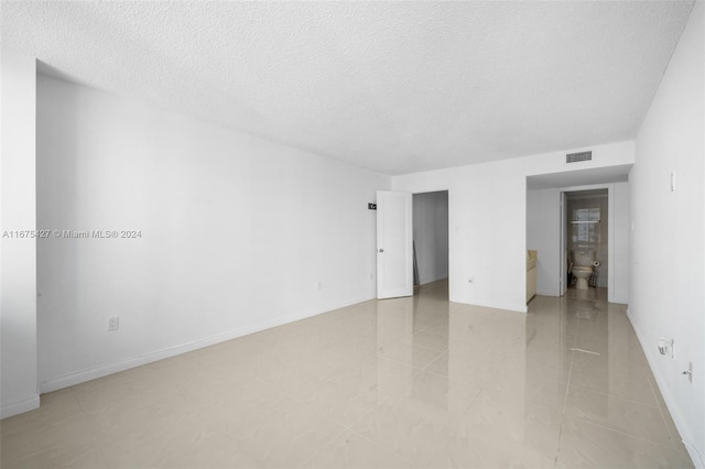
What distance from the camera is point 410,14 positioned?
165 centimetres

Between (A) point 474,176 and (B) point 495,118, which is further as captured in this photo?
(A) point 474,176

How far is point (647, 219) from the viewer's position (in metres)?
2.88

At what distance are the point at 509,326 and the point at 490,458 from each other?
2630 mm

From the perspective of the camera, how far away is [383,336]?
11.7ft

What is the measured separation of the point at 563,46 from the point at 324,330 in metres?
3.52

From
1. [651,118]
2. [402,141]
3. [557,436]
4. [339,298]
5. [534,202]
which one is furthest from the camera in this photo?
[534,202]

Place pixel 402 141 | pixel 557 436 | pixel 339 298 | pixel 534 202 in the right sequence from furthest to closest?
pixel 534 202, pixel 339 298, pixel 402 141, pixel 557 436

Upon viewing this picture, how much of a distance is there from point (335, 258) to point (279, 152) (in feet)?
6.12

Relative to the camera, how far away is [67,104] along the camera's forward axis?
8.02ft

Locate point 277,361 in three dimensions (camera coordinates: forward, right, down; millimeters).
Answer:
(2873, -731, 1233)

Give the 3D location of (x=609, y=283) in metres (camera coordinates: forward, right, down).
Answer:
(5.24, 4.54, 0.87)

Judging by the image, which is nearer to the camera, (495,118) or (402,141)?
(495,118)

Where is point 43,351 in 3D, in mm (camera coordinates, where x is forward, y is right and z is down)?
(2322, -2420, 919)

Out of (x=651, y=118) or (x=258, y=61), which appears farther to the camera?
(x=651, y=118)

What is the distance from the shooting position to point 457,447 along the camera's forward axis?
169 centimetres

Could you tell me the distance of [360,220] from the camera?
17.7 ft

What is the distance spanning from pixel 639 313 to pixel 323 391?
369 cm

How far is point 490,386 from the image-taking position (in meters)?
2.36

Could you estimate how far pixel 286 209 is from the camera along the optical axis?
4.12 m

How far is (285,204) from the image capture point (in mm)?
4109

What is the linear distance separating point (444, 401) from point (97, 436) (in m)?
2.27

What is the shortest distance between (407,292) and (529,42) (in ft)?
14.9
